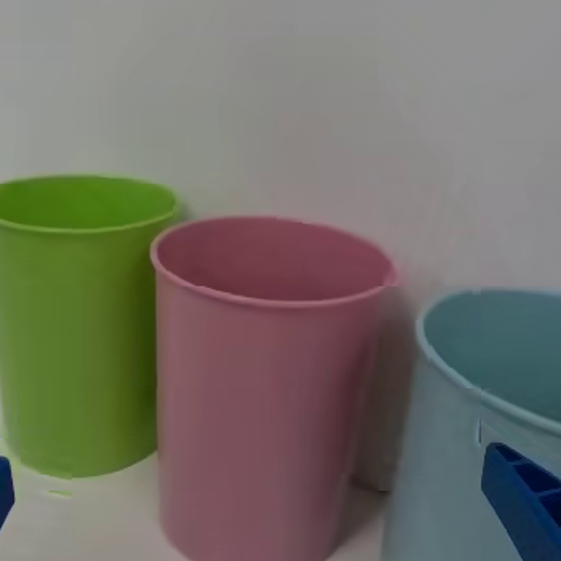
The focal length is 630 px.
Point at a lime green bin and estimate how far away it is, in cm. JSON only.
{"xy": [77, 318], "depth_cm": 46.9}
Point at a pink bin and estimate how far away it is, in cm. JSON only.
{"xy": [269, 398], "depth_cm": 38.0}
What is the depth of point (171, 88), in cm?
53.0
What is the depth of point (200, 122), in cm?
52.4
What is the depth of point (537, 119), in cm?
38.3
